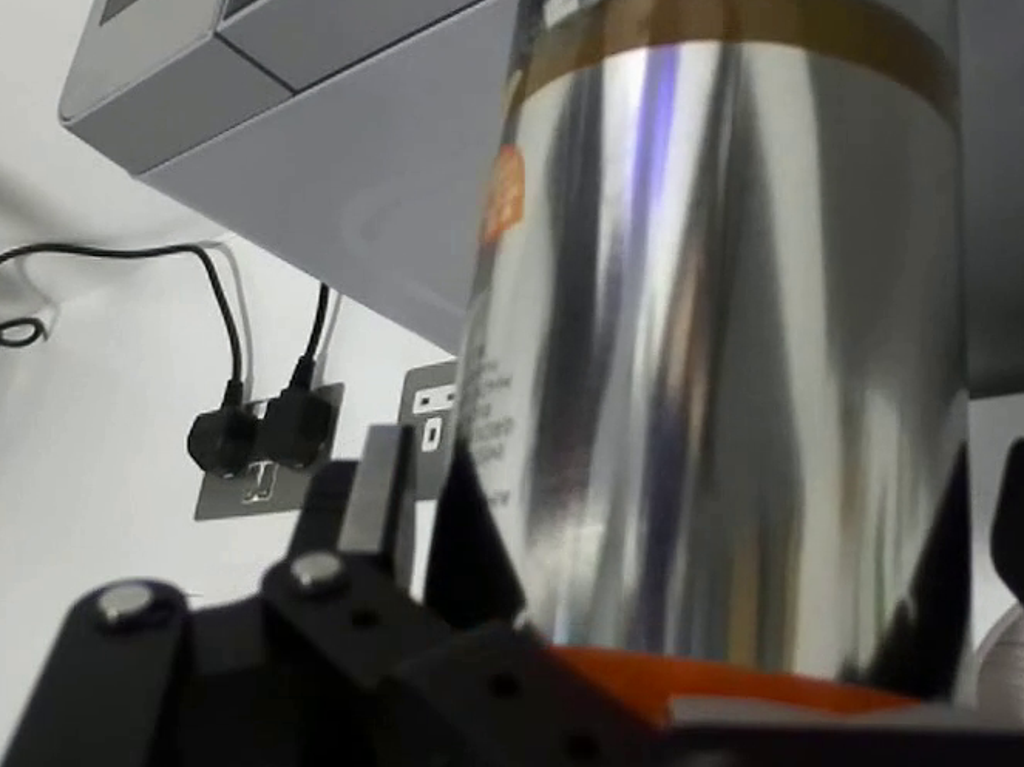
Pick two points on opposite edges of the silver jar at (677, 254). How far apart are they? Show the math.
True size ≈ 6.9 cm
Edges: (478, 254), (961, 254)
Size in pixels = 961 - 478 = 483 px
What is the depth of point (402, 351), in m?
0.687
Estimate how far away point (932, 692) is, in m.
0.126
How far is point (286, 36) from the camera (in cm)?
22.9
